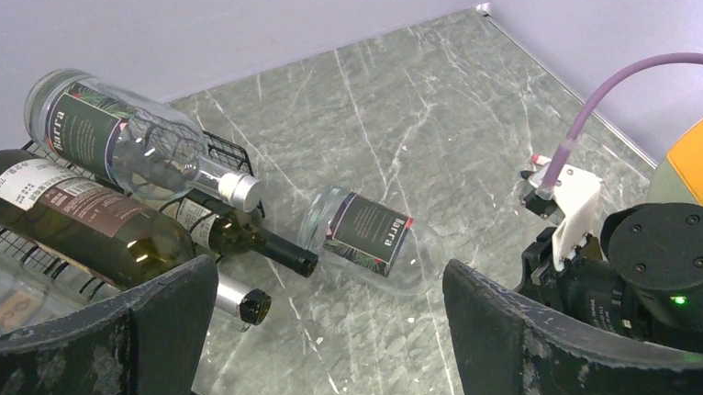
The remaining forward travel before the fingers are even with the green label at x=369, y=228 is 19.5 cm.
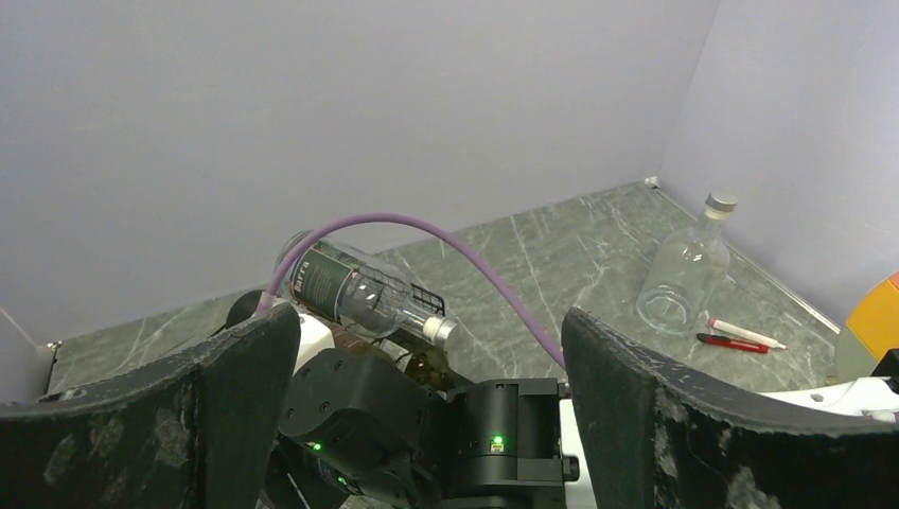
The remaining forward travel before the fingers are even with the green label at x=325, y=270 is 23.9 cm.
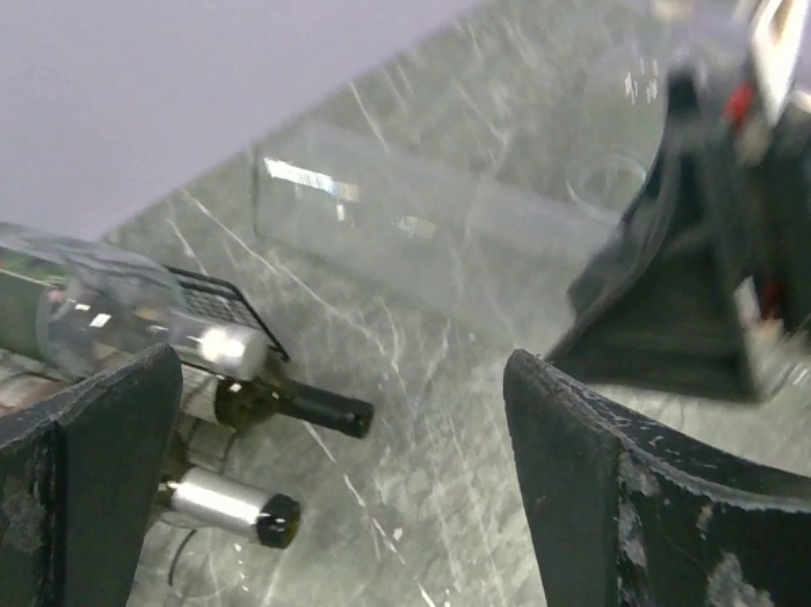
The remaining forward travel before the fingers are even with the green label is 16.2 cm.
